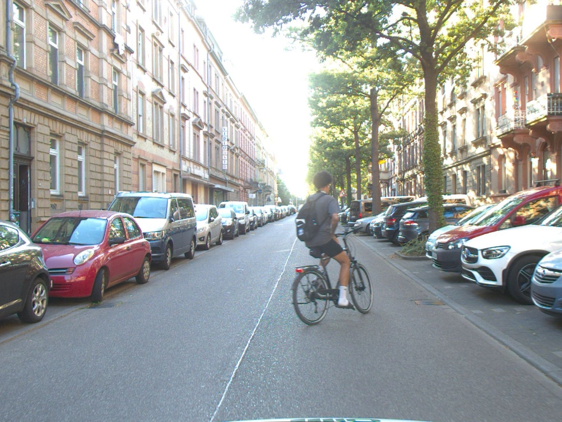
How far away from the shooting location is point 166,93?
36712 mm

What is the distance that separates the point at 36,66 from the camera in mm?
19249

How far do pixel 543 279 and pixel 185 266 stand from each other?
1037 centimetres

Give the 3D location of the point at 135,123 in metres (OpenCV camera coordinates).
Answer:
(-7.61, -4.37, 30.09)

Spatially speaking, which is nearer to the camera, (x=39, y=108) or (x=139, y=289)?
(x=139, y=289)

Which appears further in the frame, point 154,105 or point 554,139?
point 154,105

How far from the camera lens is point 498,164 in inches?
1239

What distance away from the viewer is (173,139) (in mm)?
38680

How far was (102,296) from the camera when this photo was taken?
991 centimetres

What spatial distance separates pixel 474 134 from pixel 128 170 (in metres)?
21.6

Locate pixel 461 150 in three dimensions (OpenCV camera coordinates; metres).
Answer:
(12.77, -4.06, 39.54)

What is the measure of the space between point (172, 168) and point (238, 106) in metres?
37.6

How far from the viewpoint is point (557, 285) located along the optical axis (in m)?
6.69

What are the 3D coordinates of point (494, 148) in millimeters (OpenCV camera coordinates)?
(12258, -3401, 32094)

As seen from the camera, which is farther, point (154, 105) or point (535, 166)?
point (154, 105)

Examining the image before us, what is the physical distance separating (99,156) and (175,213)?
11.3m

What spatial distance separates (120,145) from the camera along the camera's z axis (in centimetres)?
2727

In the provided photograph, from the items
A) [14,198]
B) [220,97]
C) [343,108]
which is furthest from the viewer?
[220,97]

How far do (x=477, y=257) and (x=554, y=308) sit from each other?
229 cm

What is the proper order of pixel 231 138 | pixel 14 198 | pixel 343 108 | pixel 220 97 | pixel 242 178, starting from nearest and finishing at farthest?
pixel 14 198
pixel 343 108
pixel 220 97
pixel 231 138
pixel 242 178

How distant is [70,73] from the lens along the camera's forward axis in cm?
2224

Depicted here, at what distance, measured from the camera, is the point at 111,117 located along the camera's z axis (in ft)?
86.2

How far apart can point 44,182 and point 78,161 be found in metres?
3.17
